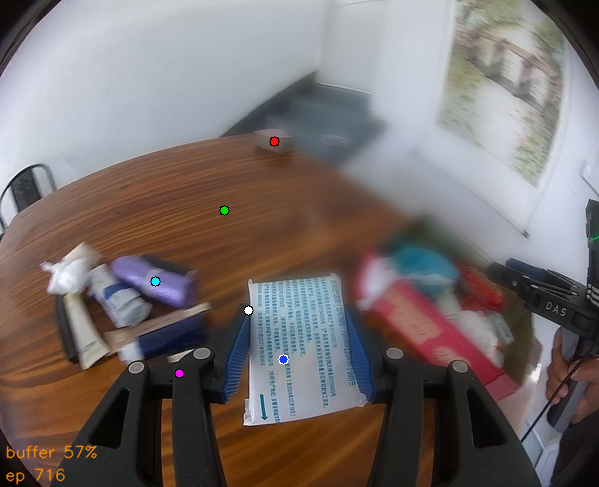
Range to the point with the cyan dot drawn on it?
20.6 cm
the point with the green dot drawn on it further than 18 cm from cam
yep
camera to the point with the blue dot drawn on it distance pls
9.6 cm
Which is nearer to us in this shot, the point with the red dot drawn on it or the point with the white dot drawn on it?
the point with the white dot drawn on it
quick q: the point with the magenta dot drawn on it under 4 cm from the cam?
nope
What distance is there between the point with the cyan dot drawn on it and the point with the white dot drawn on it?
15.8 cm
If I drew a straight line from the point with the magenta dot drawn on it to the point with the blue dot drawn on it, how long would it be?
4.9 cm
